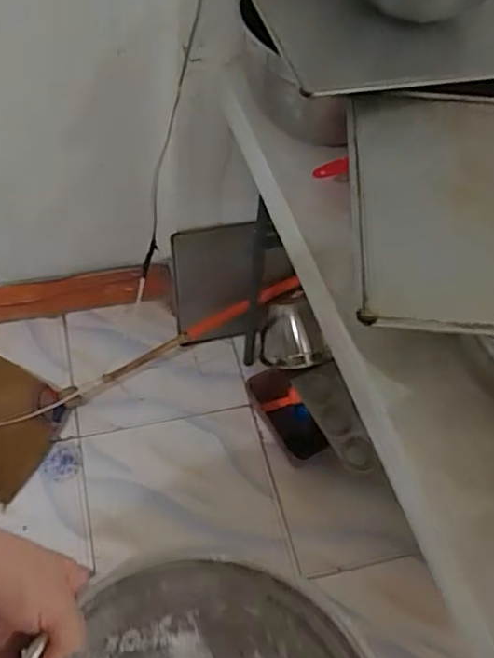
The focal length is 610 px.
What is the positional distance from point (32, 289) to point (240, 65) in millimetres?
738

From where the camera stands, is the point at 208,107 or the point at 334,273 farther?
the point at 208,107

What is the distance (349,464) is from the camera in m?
1.34

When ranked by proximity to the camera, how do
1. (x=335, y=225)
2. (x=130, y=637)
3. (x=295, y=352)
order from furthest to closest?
(x=295, y=352) > (x=335, y=225) > (x=130, y=637)

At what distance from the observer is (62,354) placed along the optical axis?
1.47 meters

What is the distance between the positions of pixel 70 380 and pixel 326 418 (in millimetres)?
596

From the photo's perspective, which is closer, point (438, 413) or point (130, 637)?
point (130, 637)

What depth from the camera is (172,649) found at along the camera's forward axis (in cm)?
47.1

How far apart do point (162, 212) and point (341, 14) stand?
1.841 feet

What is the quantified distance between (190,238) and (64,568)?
1034mm

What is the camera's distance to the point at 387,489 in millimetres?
1317

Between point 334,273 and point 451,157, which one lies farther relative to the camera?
point 334,273

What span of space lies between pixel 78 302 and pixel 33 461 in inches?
15.83

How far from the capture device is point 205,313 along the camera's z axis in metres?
1.40

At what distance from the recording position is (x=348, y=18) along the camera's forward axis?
83.8 centimetres

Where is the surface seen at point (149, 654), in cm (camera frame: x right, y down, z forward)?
(-7.6, 24.7, 46.3)

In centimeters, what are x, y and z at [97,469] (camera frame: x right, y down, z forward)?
(-33.8, 31.3, 134.7)

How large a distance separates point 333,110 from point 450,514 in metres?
0.51

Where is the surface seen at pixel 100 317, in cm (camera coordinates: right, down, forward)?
(-38.4, -2.9, 155.6)

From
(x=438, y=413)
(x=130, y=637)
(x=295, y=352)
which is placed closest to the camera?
(x=130, y=637)

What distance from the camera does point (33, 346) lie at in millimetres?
1482

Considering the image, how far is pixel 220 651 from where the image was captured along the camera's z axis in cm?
47.5

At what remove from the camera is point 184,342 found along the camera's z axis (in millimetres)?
1438
